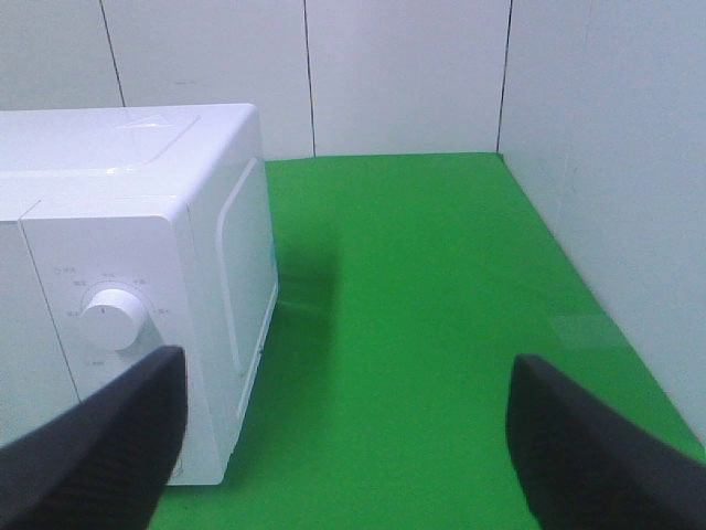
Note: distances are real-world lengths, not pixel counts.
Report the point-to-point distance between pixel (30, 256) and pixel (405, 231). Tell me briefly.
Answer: Looks like 54.9 centimeters.
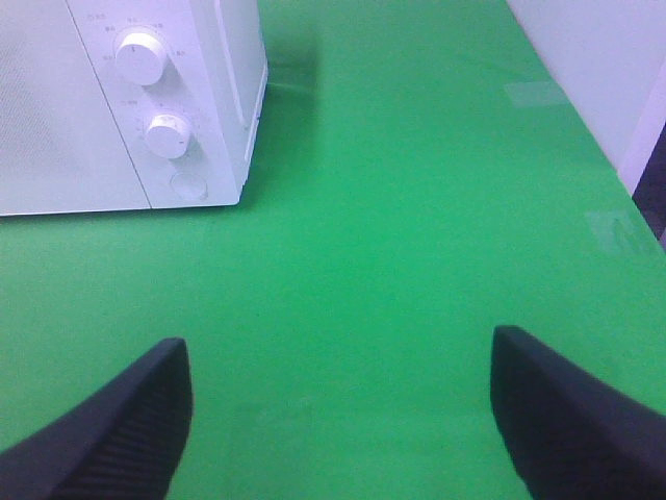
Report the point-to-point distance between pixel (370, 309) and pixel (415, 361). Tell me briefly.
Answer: Looks like 6.1 centimeters.
